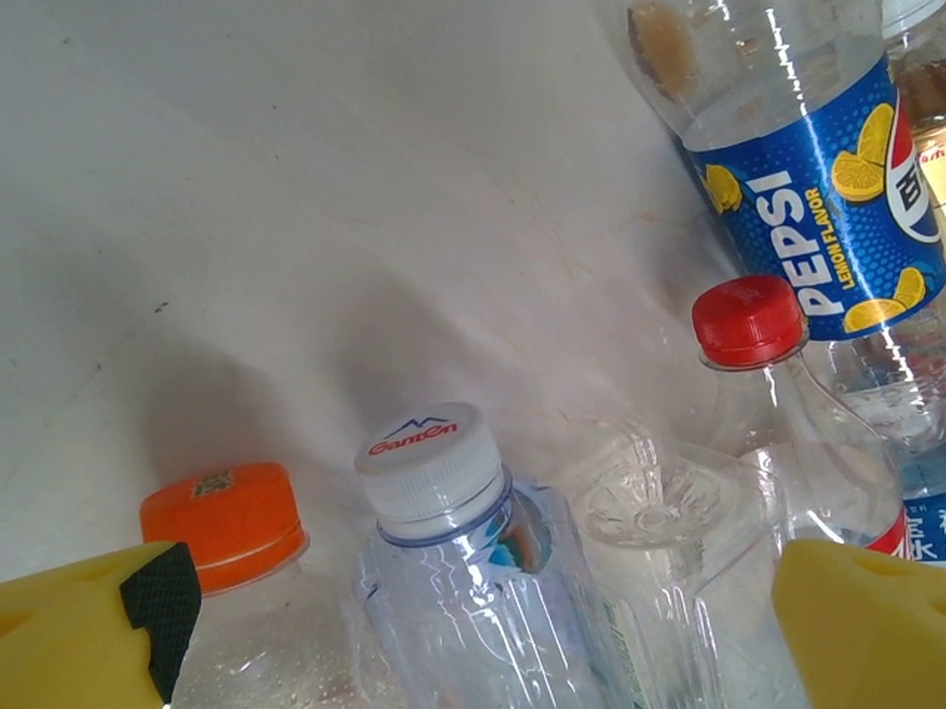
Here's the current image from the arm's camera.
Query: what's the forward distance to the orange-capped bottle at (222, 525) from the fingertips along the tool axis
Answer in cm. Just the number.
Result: 2.0
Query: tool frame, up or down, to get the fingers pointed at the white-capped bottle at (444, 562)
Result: down
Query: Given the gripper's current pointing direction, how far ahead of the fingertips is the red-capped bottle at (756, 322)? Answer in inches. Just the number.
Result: 3.5
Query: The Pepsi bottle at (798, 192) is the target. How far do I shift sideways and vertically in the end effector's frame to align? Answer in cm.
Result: right by 8.7 and up by 4.3
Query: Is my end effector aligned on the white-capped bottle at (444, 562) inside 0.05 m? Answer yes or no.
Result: Yes.
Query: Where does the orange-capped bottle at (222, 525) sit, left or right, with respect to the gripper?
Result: left
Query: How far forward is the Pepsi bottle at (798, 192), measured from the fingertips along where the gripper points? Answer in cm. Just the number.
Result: 9.4
